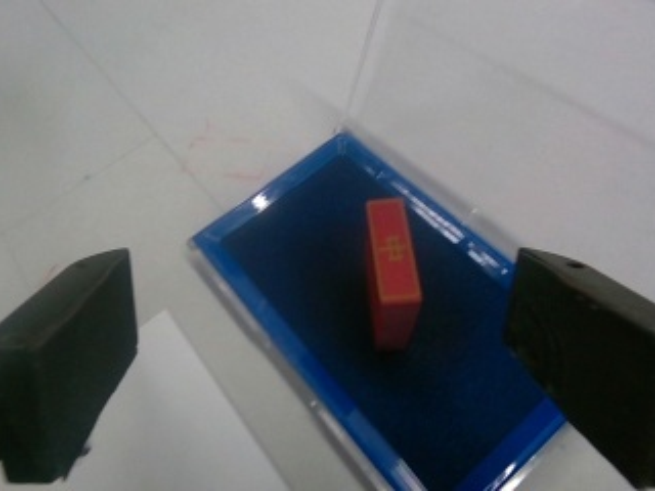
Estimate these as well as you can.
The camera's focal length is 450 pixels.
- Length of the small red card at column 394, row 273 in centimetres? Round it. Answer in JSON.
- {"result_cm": 5}
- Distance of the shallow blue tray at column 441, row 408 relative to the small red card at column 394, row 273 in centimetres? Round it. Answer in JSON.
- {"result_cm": 5}
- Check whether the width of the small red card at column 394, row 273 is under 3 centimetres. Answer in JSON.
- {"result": true}
